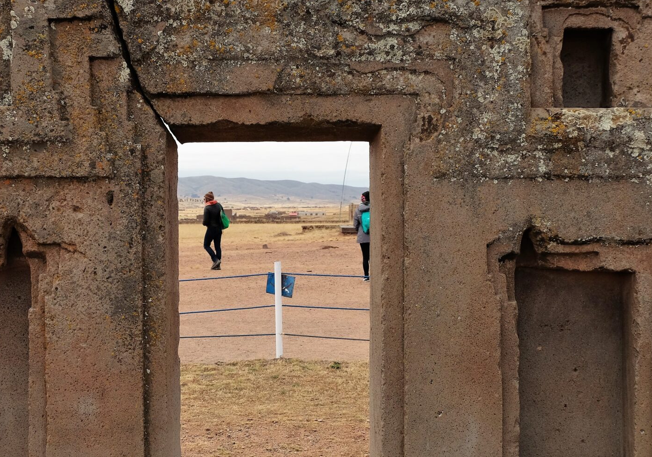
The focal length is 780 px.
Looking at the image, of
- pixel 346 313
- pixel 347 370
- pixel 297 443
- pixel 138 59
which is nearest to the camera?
pixel 138 59

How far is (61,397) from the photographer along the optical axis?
3.80 metres

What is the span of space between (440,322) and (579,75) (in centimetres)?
154

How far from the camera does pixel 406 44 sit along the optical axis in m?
3.84

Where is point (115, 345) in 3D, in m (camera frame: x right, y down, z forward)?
(-1.05, 0.58, 3.81)

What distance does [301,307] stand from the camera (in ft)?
37.2

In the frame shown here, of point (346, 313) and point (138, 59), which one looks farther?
point (346, 313)

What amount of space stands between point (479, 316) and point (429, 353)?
310mm

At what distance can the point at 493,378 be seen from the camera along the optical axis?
3921 millimetres

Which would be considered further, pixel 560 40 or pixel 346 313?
pixel 346 313

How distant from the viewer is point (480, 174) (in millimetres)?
3877

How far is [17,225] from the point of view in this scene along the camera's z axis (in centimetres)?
381

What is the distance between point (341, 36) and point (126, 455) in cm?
232

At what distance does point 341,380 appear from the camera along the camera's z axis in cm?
848

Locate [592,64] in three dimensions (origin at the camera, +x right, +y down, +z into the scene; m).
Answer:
(1.41, -0.87, 4.24)

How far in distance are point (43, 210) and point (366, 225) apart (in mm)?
8850

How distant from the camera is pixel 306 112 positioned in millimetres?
3838

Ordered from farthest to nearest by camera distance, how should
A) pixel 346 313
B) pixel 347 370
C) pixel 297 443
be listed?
pixel 346 313 → pixel 347 370 → pixel 297 443

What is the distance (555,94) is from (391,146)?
0.90 m

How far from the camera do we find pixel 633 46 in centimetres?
406

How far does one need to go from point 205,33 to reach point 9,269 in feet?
5.25

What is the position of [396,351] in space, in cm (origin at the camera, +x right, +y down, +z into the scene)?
(35, 62, 394)
